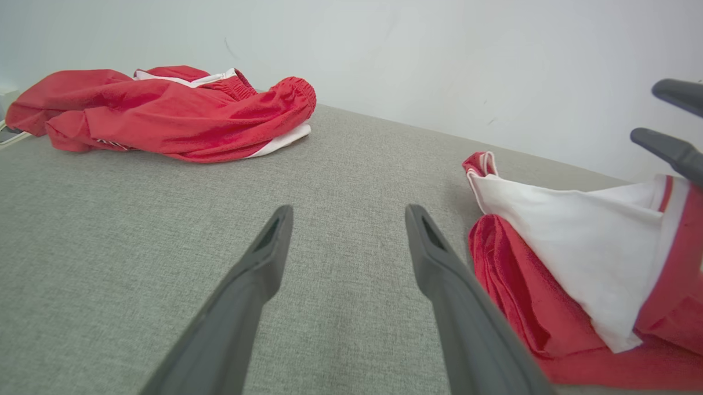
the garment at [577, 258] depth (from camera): 17.6 centimetres
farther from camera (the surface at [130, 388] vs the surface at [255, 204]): The surface at [255, 204]
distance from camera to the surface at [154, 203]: 19.3 centimetres
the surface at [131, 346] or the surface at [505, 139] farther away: The surface at [505, 139]
